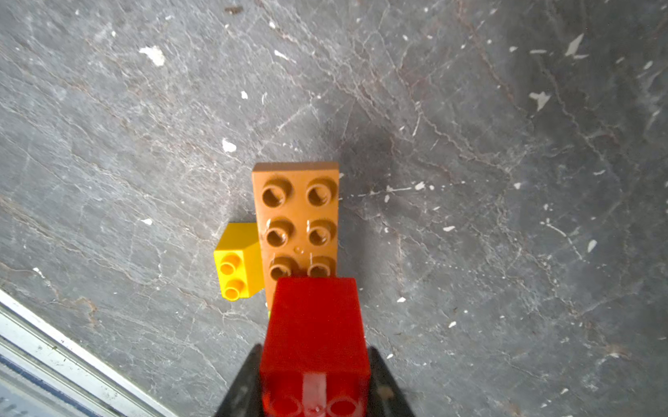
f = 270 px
Prompt: distance camera the brown brick near (x=296, y=213)
Roughly is fine. Don't use digits.
Response: One hundred millimetres

Prompt: If I'm looking through this camera, how far away is the red brick near (x=315, y=323)? Roughly is fine. Don't use digits.
Response: Ninety millimetres

Prompt: Tell me the distance between the camera and the yellow brick near (x=237, y=267). Roughly is fine. Don't use digits.
Response: One hundred forty-seven millimetres

Prompt: Depth reading at pixel (x=612, y=413)? Roughly is fine. Don't use digits.
Response: Two hundred eighty-three millimetres

Prompt: How far does the camera sit from pixel (x=92, y=54)? Roughly is fine. Don't use digits.
Response: One hundred twenty-one millimetres

